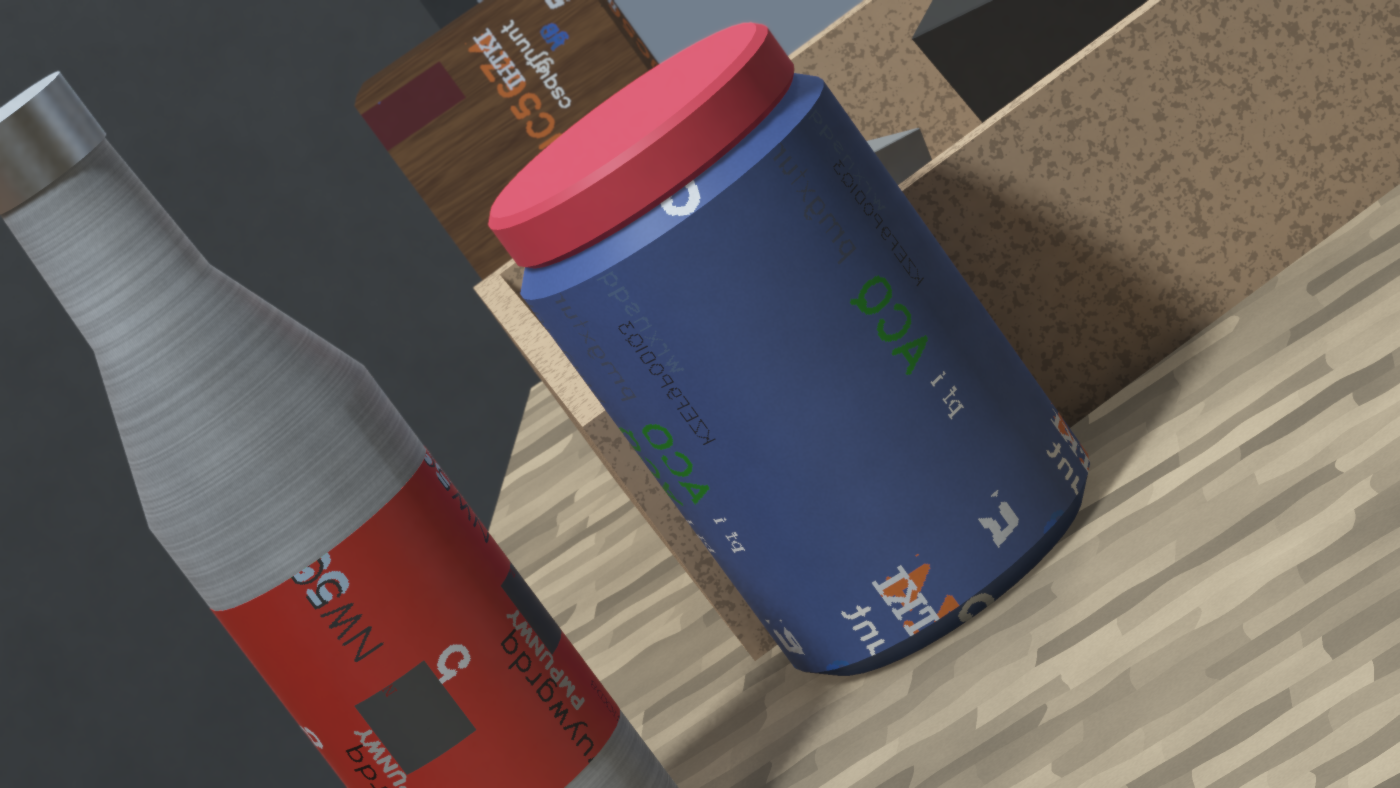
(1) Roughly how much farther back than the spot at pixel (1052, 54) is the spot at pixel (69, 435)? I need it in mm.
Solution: about 2180 mm
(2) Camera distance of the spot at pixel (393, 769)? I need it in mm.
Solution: about 1045 mm
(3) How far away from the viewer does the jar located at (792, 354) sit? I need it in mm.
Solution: about 1087 mm
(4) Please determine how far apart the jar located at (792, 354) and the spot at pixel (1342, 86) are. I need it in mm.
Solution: about 187 mm
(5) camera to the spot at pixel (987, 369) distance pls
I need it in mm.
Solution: about 1111 mm
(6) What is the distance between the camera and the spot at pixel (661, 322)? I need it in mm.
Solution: about 1088 mm
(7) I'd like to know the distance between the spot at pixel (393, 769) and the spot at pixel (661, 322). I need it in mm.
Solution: about 123 mm
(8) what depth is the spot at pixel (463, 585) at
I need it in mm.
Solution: about 1043 mm
